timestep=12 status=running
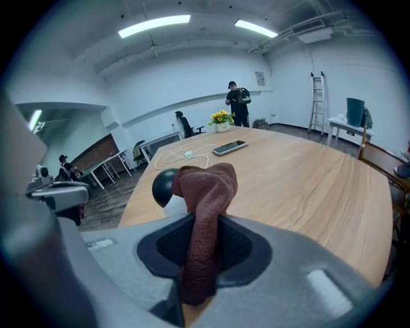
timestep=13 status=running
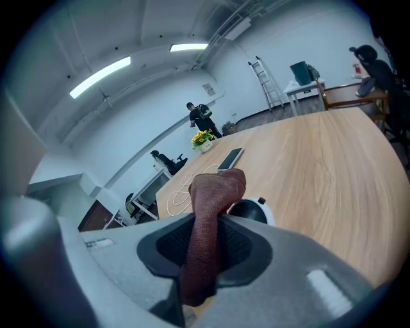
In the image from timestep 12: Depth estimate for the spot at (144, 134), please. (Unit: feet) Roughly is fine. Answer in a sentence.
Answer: The estimated depth of the spot at (144, 134) from the camera is 8 ft.
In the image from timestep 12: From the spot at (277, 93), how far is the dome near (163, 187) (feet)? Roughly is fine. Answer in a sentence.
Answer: Going straight from the spot at (277, 93) to the dome near (163, 187) covers 16 ft.
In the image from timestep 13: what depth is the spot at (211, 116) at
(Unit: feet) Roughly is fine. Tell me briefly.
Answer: The scene depth at the spot at (211, 116) is 11 ft.
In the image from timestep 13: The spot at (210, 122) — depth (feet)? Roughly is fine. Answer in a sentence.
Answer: From where the picture was taken, the spot at (210, 122) is about 8 ft away.
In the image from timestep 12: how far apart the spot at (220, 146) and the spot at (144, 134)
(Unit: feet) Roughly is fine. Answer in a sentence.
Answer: The spot at (144, 134) lies at a distance from the spot at (220, 146) of about 9 ft.
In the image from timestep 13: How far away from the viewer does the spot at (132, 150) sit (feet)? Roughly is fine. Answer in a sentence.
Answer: The camera sees the spot at (132, 150) at a depth of 7 ft.
